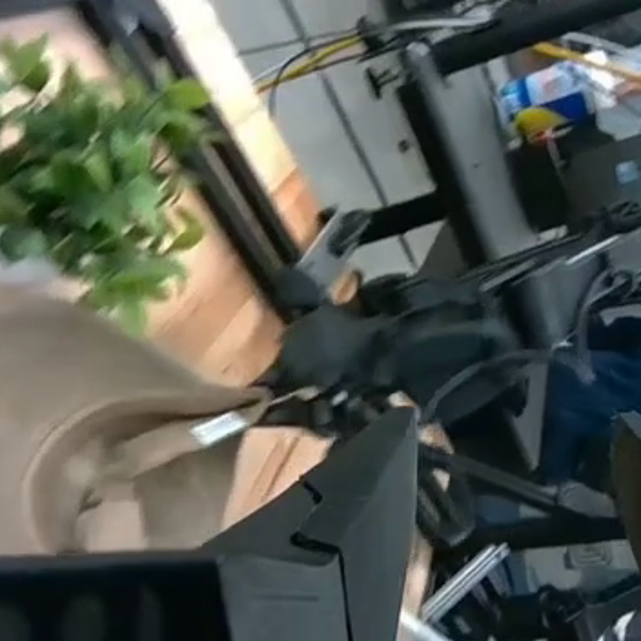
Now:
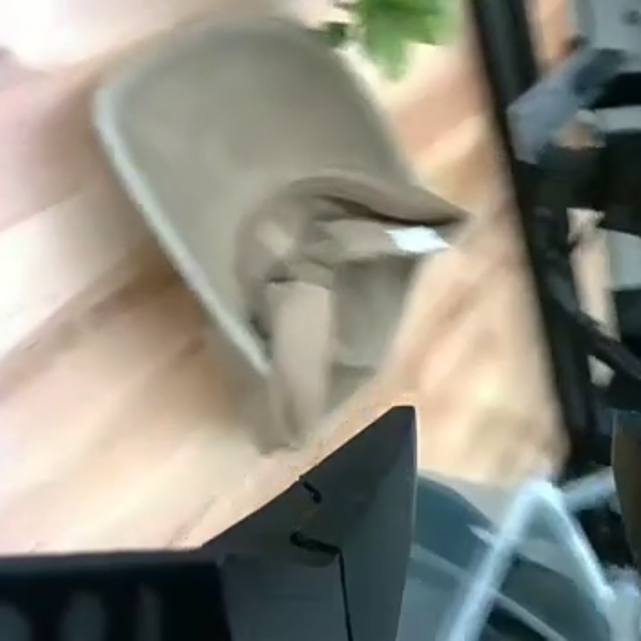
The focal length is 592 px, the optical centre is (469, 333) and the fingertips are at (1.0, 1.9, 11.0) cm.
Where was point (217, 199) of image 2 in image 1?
[6, 460]
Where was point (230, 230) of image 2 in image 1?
[25, 481]
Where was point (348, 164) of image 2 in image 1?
[132, 386]
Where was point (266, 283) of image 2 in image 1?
[79, 514]
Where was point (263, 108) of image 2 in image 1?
[37, 371]
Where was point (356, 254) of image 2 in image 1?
[153, 461]
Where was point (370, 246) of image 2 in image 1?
[168, 450]
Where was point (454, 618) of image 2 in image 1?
out of view
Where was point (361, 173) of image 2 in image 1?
[146, 393]
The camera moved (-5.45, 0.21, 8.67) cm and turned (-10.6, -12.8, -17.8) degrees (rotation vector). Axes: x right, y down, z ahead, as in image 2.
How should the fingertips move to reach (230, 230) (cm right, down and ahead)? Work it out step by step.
In image 1: (25, 481)
Lens distortion: small, but the shift is too small to rely on once the turn is undone
Depth ≈ 30.6 cm
Right of the camera = (x - centre x) × depth / focal length = (230 - 469) × 30.6 / 592 = -12.4 cm
Down from the camera = (y - centre y) × depth / focal length = (230 - 333) × 30.6 / 592 = -5.3 cm
Offset = (right, down, depth) - fingertips = (-12.4, -5.3, 30.6) - (1.0, 1.9, 11.0) = (-13.4, -7.2, 19.6) cm
Is that point where the fingertips would close? no
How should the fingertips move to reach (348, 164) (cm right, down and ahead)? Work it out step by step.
In image 1: (132, 386)
Lens distortion: too large to triangulate
Depth ≈ 33.1 cm
Right of the camera = (x - centre x) × depth / focal length = (348 - 469) × 33.1 / 592 = -6.8 cm
Down from the camera = (y - centre y) × depth / focal length = (164 - 333) × 33.1 / 592 = -9.4 cm
Offset = (right, down, depth) - fingertips = (-6.8, -9.4, 33.1) - (1.0, 1.9, 11.0) = (-7.8, -11.3, 22.1) cm
Is that point where the fingertips would close? no
